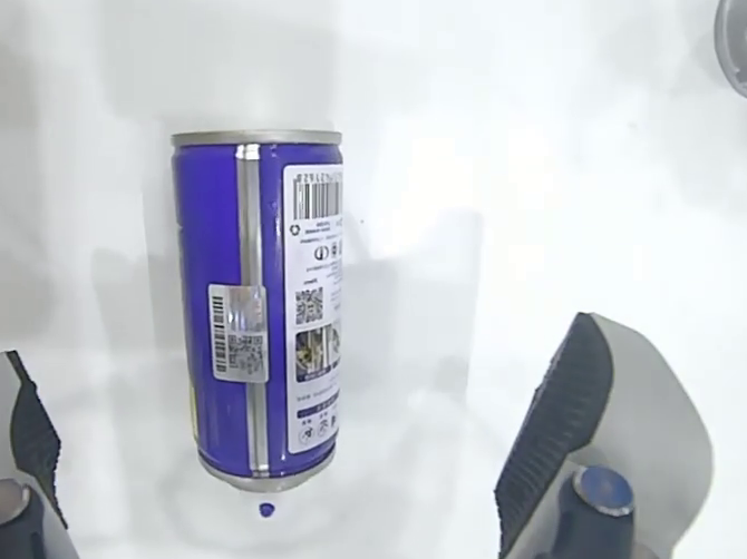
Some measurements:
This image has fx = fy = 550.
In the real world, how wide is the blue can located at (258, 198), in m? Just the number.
0.041

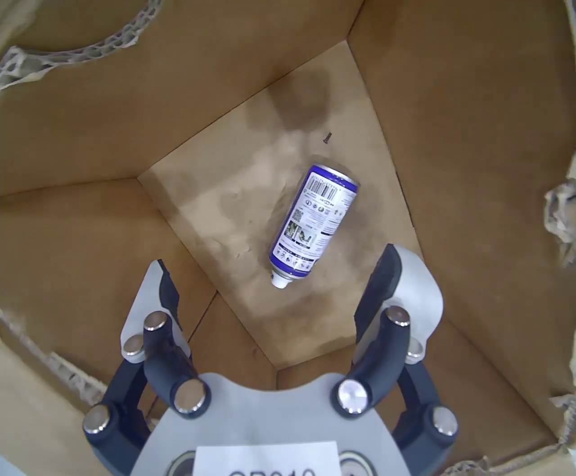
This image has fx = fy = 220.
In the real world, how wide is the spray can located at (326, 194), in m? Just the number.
0.039

